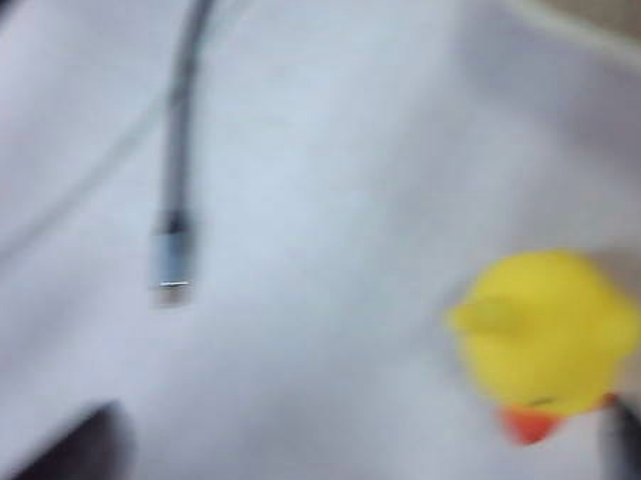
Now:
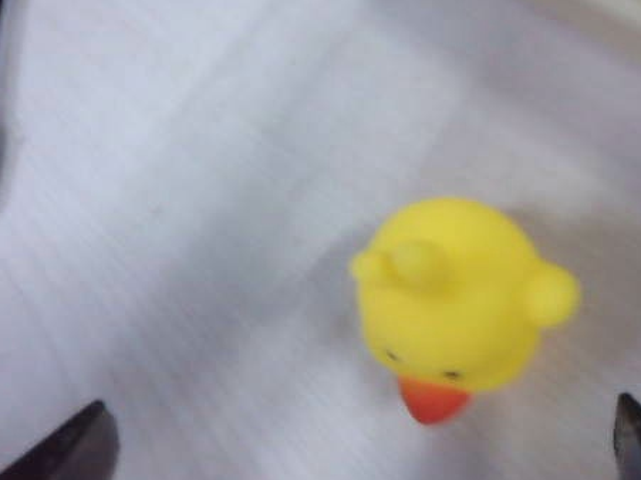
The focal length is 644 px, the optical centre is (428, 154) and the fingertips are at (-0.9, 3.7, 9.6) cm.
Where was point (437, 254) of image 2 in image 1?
[512, 308]
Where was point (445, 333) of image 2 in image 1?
[525, 368]
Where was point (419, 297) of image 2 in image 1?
[505, 342]
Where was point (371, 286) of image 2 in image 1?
[464, 334]
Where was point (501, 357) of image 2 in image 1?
[578, 386]
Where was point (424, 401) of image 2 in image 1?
[519, 425]
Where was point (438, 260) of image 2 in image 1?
[514, 313]
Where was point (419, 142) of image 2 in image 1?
[515, 198]
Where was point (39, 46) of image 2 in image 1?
[217, 145]
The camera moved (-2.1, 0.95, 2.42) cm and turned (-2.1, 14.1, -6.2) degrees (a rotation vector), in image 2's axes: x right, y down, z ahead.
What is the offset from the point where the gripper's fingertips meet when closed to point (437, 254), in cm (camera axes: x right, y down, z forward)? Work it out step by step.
Match in image 1: (512, 308)
Lens distortion: small
Corrected for the turn = (512, 308) rotated by (2.1, -14.1, 6.2) degrees = (337, 283)
Shift in x = 337 - 437 = -100 px
Pixels from centre = 337 - 428 = -91 px
Depth = (focal length * move right - pixels from centre * move ahead) / shift = (644 * (-2.1) - (-91) * 2.42) / (-100) = (-1352.4 - (-220.22)) / (-100) = -1132.18 / (-100) = 11.3 cm
Right of the camera = (x - centre x) * depth / focal length = (437 - 428) * 11.3 / 644 = 0.2 cm
Down from the camera = (y - centre y) * depth / focal length = (254 - 154) * 11.3 / 644 = 1.8 cm
From the fingertips = (right, down, depth) - fingertips = (0.2, 1.8, 11.3) - (-0.9, 3.7, 9.6) = (1.1, -1.9, 1.7) cm
Would closing now pinch that exact spot? no
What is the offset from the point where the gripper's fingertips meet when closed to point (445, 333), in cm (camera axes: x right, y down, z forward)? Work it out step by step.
Match in image 1: (525, 368)
Lens distortion: small
Corrected for the turn = (525, 368) rotated by (2.1, -14.1, 6.2) degrees = (344, 342)
Shift in x = 344 - 445 = -101 px
Pixels from centre = 344 - 428 = -84 px
Depth = (focal length * move right - pixels from centre * move ahead) / shift = (644 * (-2.1) - (-84) * 2.42) / (-101) = (-1352.4 - (-203.28)) / (-101) = -1149.12 / (-101) = 11.4 cm
Right of the camera = (x - centre x) * depth / focal length = (445 - 428) * 11.4 / 644 = 0.3 cm
Down from the camera = (y - centre y) * depth / focal length = (333 - 154) * 11.4 / 644 = 3.2 cm
From the fingertips = (right, down, depth) - fingertips = (0.3, 3.2, 11.4) - (-0.9, 3.7, 9.6) = (1.2, -0.5, 1.8) cm
Would closing now pinch that exact spot? no
